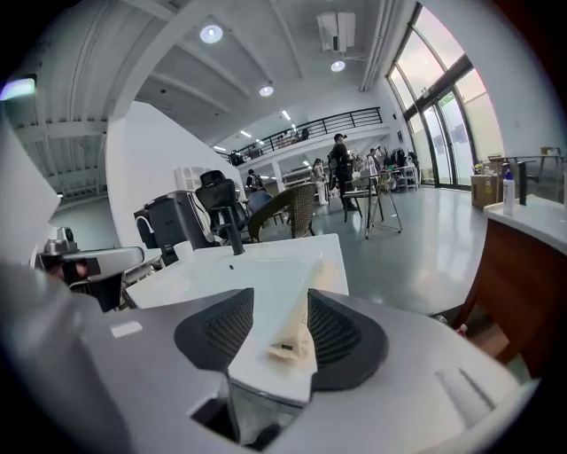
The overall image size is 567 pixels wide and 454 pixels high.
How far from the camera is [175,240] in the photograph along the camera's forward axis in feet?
4.361

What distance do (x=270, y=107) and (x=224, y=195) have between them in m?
6.183

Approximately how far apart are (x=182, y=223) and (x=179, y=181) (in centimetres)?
177.6

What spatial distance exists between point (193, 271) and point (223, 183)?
1284 mm

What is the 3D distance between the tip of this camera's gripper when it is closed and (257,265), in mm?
250

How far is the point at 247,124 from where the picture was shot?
5700 millimetres

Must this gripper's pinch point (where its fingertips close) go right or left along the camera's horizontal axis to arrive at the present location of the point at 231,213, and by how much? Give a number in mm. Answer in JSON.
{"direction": "left", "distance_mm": 166}

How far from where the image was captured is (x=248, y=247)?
0.493 m

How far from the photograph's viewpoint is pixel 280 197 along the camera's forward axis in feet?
2.149

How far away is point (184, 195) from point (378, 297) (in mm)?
2114

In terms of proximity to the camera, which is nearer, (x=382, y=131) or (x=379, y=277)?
(x=379, y=277)

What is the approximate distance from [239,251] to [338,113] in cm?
695.4

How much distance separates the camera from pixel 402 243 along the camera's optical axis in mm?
996

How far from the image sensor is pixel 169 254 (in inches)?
53.61

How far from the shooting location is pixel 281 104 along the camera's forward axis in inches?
192.16

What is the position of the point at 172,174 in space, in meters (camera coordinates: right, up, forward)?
(-2.348, 1.090, 2.360)

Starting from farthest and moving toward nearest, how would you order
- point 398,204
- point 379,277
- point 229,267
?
1. point 398,204
2. point 379,277
3. point 229,267

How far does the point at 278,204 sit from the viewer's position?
670 millimetres

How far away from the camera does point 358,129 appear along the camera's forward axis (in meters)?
4.203

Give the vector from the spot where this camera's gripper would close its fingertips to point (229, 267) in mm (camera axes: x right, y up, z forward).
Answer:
(-141, -74, 266)

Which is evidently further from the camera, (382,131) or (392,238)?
(382,131)

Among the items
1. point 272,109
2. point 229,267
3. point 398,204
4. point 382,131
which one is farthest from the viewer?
point 272,109

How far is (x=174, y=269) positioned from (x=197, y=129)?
824.7 cm

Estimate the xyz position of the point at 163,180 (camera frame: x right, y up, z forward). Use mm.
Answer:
(-2376, 893, 2151)

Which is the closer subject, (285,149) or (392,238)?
(392,238)

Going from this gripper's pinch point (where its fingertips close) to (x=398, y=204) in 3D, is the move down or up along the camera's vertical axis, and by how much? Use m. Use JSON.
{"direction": "up", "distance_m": 0.451}

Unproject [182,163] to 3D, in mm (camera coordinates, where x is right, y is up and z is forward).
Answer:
(-2303, 1438, 2614)
